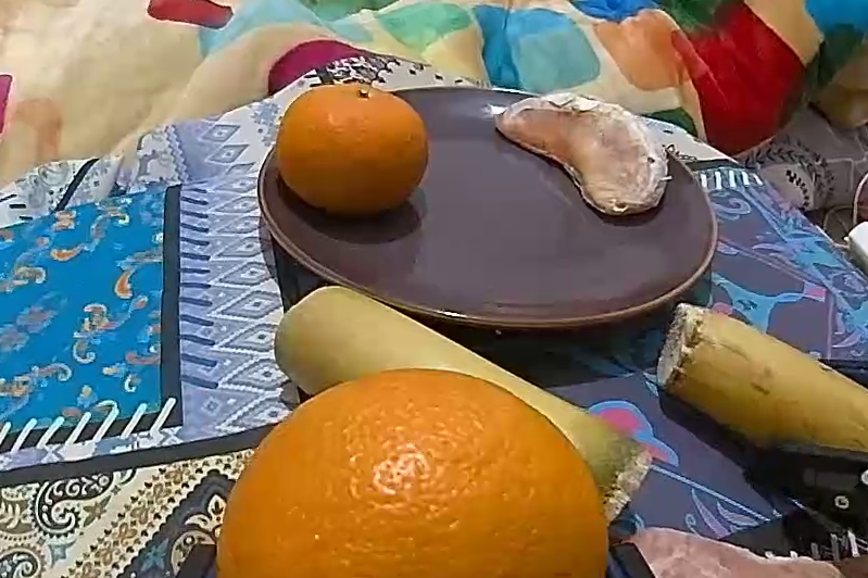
Question: If depth keying removed only the more distant of the small orange at 351,147 and the large orange at 412,554, would the large orange at 412,554 stay in the picture? Return JSON.
Answer: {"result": "yes"}

Question: If an editor dragged the two together until they overlapped, respecting occlusion by depth, which of the large orange at 412,554 or the small orange at 351,147 would get covered? Return JSON.
Answer: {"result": "the small orange"}

Question: If you slide a card upward over the picture from the bottom, which of the large orange at 412,554 or the small orange at 351,147 disappears sooner? Return JSON.
Answer: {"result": "the large orange"}

